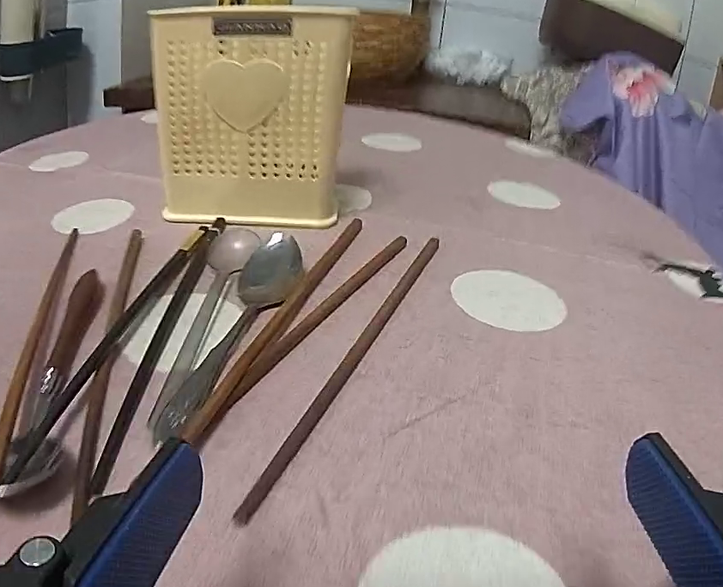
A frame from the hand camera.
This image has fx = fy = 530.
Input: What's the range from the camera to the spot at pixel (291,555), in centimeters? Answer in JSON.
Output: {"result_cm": 15.6}
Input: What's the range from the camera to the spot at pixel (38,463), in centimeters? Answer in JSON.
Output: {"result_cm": 16.7}
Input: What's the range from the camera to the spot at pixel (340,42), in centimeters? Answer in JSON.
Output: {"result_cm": 31.0}
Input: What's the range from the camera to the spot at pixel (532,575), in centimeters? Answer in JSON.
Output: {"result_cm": 15.1}
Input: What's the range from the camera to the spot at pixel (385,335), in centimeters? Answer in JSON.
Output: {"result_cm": 26.7}
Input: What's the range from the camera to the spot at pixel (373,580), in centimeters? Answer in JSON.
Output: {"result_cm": 15.0}
